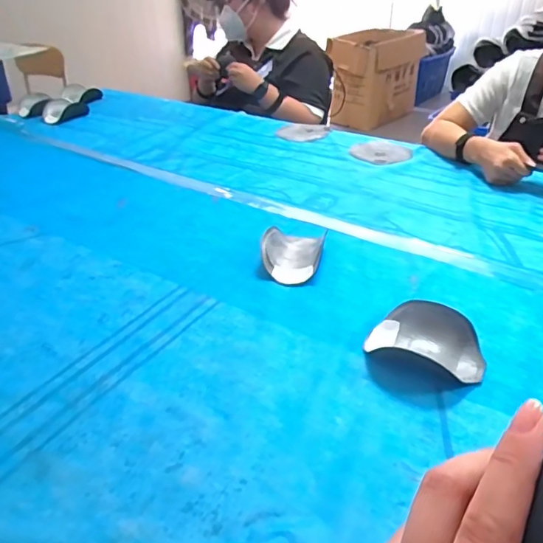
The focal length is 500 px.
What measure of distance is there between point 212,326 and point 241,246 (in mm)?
211

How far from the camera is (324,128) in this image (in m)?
1.381

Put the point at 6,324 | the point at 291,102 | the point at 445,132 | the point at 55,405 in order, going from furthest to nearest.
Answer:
the point at 291,102, the point at 445,132, the point at 6,324, the point at 55,405

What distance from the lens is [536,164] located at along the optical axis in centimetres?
102.0

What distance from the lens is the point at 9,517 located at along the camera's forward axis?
1.590 ft

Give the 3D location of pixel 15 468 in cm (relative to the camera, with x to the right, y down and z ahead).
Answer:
(-27.5, 21.2, 54.0)

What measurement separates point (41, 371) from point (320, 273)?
0.421 metres

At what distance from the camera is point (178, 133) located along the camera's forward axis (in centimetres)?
144.7

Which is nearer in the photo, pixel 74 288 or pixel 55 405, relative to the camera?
pixel 55 405

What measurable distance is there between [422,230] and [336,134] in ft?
1.711

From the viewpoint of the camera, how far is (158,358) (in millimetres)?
664

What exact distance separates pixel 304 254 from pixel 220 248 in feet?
0.514

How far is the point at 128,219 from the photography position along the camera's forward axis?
1004 millimetres

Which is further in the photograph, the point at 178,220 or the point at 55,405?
the point at 178,220

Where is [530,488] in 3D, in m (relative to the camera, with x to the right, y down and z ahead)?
(0.083, 0.070, 0.162)

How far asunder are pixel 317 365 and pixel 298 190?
0.533m

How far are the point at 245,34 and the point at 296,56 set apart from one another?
23.6 cm

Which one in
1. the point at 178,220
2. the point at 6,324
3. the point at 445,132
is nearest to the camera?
the point at 6,324

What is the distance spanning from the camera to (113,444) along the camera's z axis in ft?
1.812

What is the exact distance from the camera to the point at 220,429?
0.558m

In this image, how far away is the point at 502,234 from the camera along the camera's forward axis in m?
0.881

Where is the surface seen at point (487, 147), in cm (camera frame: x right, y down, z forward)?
(45.7, -26.3, 106.4)
